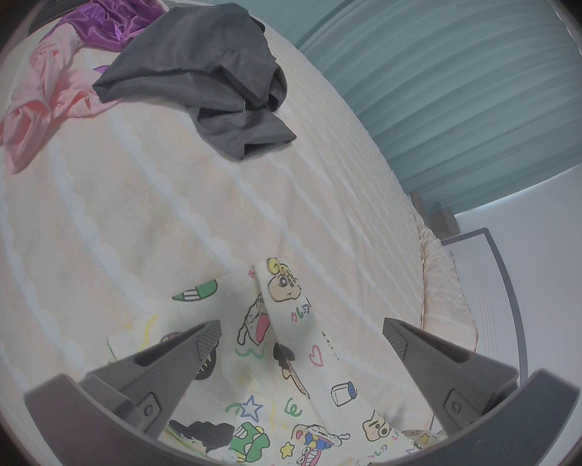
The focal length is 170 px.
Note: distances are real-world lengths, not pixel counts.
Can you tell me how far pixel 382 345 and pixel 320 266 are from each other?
231 millimetres

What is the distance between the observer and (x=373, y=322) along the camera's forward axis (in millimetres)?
281

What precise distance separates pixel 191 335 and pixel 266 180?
0.198 m

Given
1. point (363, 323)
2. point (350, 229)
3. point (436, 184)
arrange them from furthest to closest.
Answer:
point (436, 184), point (350, 229), point (363, 323)

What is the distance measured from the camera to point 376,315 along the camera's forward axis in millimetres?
295

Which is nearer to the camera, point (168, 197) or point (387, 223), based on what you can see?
point (168, 197)

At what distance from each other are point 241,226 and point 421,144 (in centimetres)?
140.7

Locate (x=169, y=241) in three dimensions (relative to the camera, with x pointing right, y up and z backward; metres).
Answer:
(-0.105, -0.006, -0.132)

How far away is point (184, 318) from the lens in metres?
0.114

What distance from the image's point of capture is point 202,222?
0.511 ft

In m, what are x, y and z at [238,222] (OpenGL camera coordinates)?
(-0.056, 0.011, -0.180)

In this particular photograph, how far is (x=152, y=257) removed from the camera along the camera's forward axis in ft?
0.391

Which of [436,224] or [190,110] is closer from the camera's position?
[190,110]

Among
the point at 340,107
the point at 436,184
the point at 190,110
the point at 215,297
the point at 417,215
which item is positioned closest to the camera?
the point at 215,297

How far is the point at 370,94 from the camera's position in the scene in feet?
2.987

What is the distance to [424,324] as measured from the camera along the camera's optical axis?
1.543 ft

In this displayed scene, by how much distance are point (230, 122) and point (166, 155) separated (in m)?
0.099

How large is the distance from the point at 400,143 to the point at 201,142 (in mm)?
1349

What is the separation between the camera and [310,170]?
0.299 m

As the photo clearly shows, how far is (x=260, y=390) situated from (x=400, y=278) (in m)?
0.469

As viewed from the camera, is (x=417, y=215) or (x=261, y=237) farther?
(x=417, y=215)

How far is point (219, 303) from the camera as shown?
0.138 m

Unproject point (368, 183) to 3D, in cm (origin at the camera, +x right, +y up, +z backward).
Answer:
(23.9, 15.4, -49.5)
